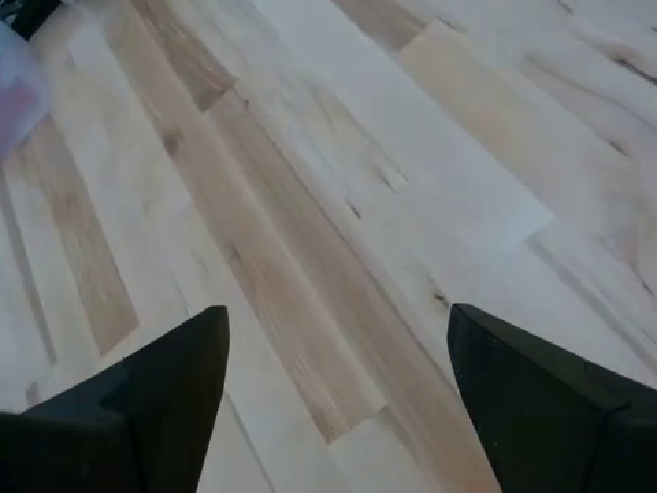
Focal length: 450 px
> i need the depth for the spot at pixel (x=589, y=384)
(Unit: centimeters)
Looks like 6.9 centimeters.
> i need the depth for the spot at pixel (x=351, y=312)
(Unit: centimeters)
Looks like 27.1 centimeters.
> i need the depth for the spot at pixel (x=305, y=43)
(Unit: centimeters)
Looks like 33.6 centimeters.
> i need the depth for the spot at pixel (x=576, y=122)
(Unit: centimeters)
Looks like 24.9 centimeters.
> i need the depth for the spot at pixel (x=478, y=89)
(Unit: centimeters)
Looks like 27.5 centimeters.
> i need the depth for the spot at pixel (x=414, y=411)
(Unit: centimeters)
Looks like 24.4 centimeters.
